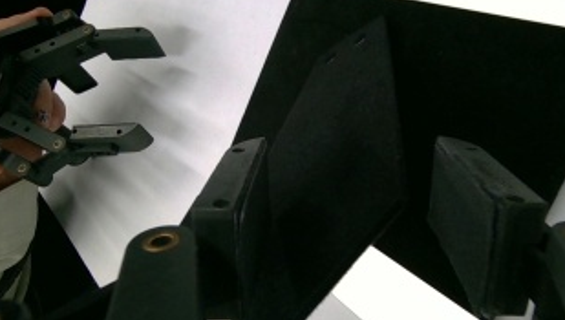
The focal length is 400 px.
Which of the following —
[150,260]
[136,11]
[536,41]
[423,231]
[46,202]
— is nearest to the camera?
[150,260]

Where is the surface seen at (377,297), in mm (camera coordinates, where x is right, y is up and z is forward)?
(40, -58, 168)

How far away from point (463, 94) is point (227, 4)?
0.176m

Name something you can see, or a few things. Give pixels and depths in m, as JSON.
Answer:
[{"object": "panel", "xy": [479, 59], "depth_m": 0.144}]

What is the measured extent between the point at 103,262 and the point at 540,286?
0.325 m

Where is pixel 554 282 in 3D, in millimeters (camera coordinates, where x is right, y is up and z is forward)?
(44, -20, 61)

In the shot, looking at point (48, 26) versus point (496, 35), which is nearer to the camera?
point (496, 35)

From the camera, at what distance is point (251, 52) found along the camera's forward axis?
24.2 centimetres

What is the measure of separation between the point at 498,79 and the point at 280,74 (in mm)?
115

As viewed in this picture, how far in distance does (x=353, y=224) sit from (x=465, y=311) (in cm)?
8.5

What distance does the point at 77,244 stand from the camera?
0.360 metres

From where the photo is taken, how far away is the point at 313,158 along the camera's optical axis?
129mm

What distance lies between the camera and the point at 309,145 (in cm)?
13.8

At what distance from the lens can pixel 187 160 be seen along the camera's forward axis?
271 millimetres

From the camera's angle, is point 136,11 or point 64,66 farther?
point 136,11

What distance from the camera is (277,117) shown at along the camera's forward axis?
21.8 centimetres

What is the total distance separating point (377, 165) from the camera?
97mm

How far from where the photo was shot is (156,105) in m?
0.307
